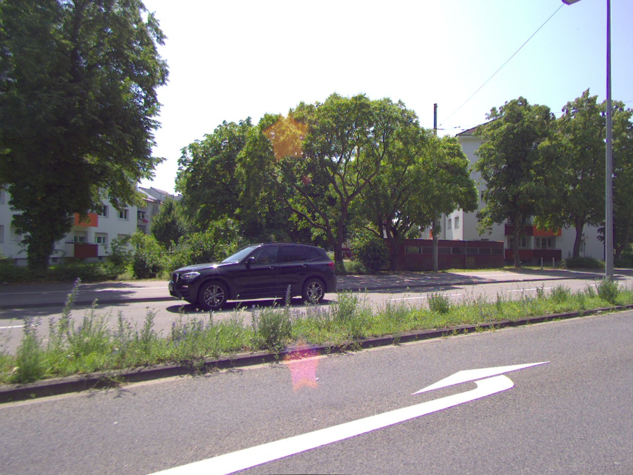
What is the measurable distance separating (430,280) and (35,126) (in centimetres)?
1623

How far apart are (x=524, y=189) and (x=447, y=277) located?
547 inches

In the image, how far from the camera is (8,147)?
15337 mm

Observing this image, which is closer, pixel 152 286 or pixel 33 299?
pixel 33 299

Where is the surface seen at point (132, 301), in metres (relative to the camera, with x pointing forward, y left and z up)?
(10.89, 5.20, -1.72)

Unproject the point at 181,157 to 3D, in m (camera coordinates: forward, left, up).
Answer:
(32.09, 11.13, 6.36)

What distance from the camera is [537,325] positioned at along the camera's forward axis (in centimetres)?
736

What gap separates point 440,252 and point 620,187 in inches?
733

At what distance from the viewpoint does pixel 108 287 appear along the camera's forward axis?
12.7 meters

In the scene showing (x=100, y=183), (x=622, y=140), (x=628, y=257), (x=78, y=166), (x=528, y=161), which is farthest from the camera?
(x=628, y=257)

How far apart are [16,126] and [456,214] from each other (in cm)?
4299

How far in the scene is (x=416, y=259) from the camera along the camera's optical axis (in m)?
28.2

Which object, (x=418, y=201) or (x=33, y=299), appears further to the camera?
(x=418, y=201)

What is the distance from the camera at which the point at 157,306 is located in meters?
9.57

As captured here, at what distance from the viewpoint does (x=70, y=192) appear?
48.4 feet

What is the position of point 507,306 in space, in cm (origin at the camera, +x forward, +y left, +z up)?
(833, -406, -141)

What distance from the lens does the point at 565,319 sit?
8.06 metres

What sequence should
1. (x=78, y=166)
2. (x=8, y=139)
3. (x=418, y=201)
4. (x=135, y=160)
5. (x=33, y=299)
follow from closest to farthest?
(x=33, y=299)
(x=8, y=139)
(x=78, y=166)
(x=135, y=160)
(x=418, y=201)

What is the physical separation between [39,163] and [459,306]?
14.8m

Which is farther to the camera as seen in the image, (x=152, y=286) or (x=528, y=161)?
(x=528, y=161)

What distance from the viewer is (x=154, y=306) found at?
9595 millimetres

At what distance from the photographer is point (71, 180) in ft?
48.3

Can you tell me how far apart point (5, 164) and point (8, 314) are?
8.22 metres
